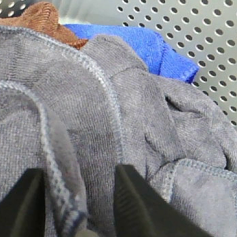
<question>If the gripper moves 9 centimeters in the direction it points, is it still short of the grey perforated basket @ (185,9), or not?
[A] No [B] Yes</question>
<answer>B</answer>
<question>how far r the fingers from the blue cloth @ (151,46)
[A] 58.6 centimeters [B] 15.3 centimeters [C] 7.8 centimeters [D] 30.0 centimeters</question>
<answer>B</answer>
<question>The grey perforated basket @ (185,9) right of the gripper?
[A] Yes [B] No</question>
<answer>A</answer>
